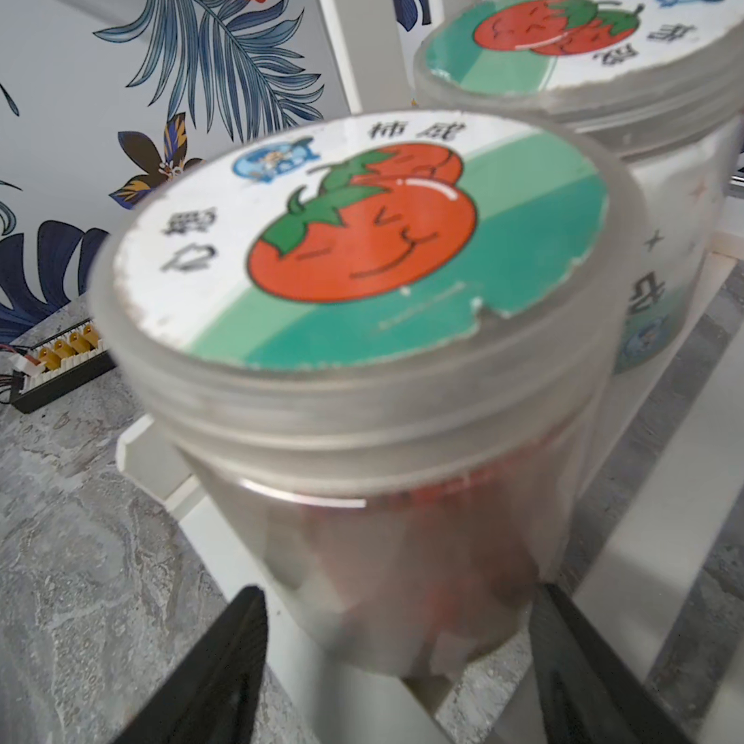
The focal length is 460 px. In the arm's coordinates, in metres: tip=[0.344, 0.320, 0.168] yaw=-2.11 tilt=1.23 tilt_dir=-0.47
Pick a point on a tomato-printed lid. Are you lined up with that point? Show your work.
Tomato-printed lid: pixel (335, 249)
Going straight down, the gripper lands at: (426, 647)
Gap right in the image ~ 0.001 m
Gap up in the image ~ 0.031 m
Image right, in the arm's axes = (cos(yaw), sin(yaw)) = (cos(-2.11), sin(-2.11)) = (-0.513, -0.858)
Image up, in the arm's axes = (-sin(yaw), cos(yaw)) = (0.858, -0.513)
Move = gap right * image right + gap up * image up = 0.001 * (-0.513, -0.858) + 0.031 * (0.858, -0.513) = (0.026, -0.017) m
Goal = tip + move = (0.344, 0.320) + (0.026, -0.017) = (0.370, 0.303) m
Length of the move = sqrt(0.026**2 + (-0.017)**2) = 0.031 m
Lined up (within 0.02 m)? 0.031 >= 0.02, so no
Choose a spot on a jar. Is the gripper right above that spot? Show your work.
Jar: pixel (357, 300)
Going straight down, the gripper lands at: (426, 647)
Gap right in the image ~ 0.006 m (measured parallel to the ground, though from here the point appears left of the landing spot)
Gap up in the image ~ 0.019 m
Image right, in the arm's axes = (cos(yaw), sin(yaw)) = (cos(-2.11), sin(-2.11)) = (-0.513, -0.858)
Image up, in the arm's axes = (-sin(yaw), cos(yaw)) = (0.858, -0.513)
Move = gap right * image right + gap up * image up = 0.006 * (-0.513, -0.858) + 0.019 * (0.858, -0.513) = (0.013, -0.015) m
Goal = tip + move = (0.344, 0.320) + (0.013, -0.015) = (0.357, 0.305) m
Length of the move = sqrt(0.013**2 + (-0.015)**2) = 0.01985 m
Lined up (within 0.02 m)? 0.01985 < 0.02, so yes
